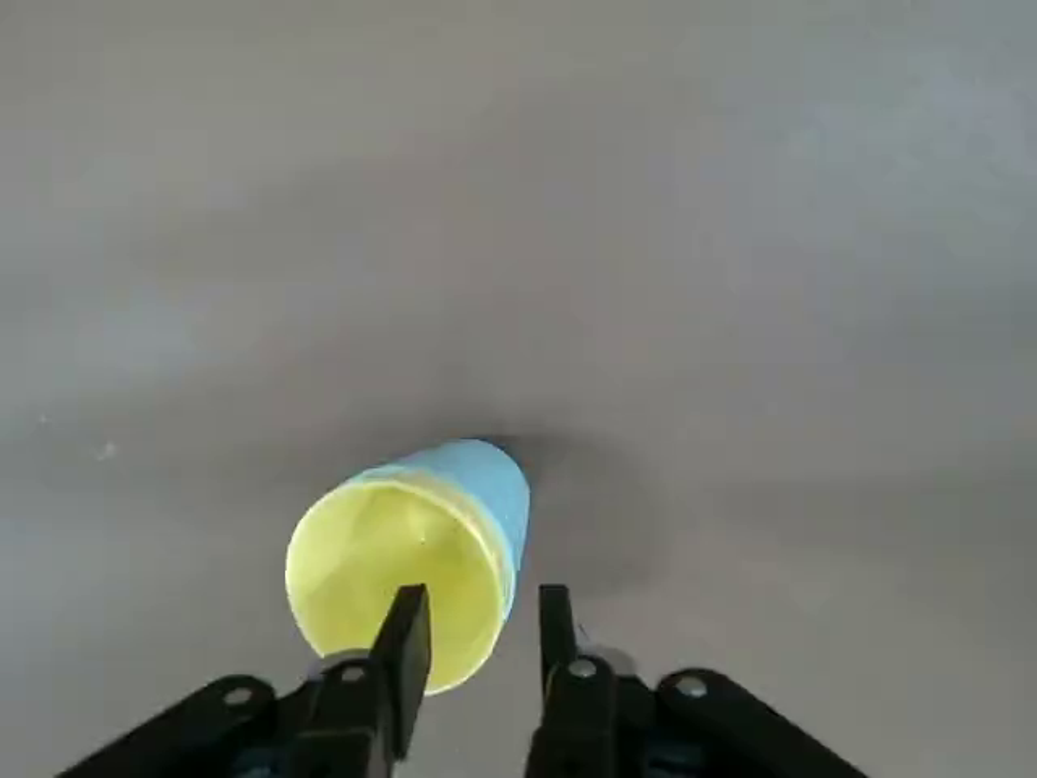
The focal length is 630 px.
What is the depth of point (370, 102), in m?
0.287
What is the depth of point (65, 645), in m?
0.372
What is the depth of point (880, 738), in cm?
28.2
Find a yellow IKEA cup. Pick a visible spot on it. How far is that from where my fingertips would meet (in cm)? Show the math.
Where the fingertips would meet: at (486, 611), depth ≈ 15.6 cm
Yellow IKEA cup: at (430, 542), depth ≈ 23.1 cm
Ahead = object depth - fingertip depth = 23.1 - 15.6 = 7.5 cm
Right of the fingertips ≈ -2.5 cm
Down from the fingertips ≈ 0.1 cm
Distance = √(ahead² + right² + down²) = √(7.5² + (-2.5)² + 0.1²) = 7.9 cm
